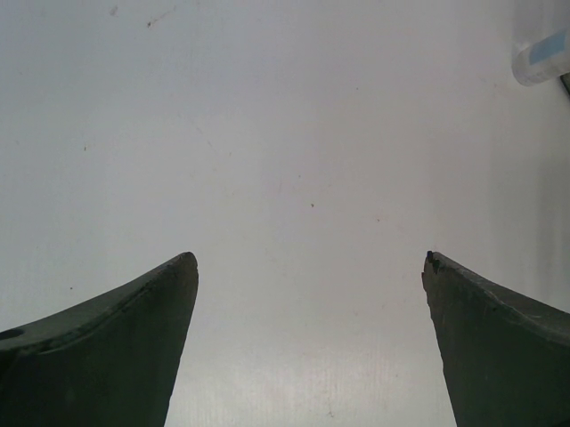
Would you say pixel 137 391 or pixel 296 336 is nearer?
pixel 137 391

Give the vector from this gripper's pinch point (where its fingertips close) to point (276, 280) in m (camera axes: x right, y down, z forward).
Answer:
(-0.016, 0.040, 0.184)

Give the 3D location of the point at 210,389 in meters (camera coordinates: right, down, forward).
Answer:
(-0.061, 0.145, 0.319)

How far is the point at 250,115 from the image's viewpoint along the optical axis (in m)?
0.33

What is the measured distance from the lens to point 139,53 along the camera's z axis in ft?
1.01

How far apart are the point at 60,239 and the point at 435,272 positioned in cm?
27.2

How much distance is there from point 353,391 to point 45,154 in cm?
32.2

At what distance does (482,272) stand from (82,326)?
395 millimetres

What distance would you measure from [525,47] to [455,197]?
7.58 inches

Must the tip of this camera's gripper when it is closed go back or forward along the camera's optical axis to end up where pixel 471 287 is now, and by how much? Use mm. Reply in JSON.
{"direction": "back", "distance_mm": 49}

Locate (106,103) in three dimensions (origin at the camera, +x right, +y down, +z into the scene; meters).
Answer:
(-0.135, -0.084, 0.301)

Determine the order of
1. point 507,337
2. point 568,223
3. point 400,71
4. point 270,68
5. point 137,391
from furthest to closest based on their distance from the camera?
point 568,223 → point 400,71 → point 270,68 → point 137,391 → point 507,337

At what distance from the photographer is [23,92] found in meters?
0.29

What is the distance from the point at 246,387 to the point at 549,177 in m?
0.39

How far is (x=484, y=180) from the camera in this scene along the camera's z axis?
38.7 centimetres

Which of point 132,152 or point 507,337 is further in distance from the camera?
point 132,152

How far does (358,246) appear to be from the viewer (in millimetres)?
351

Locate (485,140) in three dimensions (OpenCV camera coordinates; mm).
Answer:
(212, -77, 387)

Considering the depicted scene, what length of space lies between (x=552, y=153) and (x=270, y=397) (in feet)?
1.30

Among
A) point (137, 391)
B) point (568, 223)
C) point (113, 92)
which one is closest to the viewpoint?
point (137, 391)

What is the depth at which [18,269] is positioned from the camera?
0.942 feet

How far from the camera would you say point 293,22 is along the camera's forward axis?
0.34 metres

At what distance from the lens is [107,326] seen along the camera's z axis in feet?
0.28

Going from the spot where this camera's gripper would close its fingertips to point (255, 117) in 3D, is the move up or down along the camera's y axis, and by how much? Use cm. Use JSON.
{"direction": "up", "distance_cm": 10.0}

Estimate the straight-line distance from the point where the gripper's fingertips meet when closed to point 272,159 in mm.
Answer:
195

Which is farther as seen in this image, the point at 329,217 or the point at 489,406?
the point at 329,217

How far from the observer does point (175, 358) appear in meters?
0.13
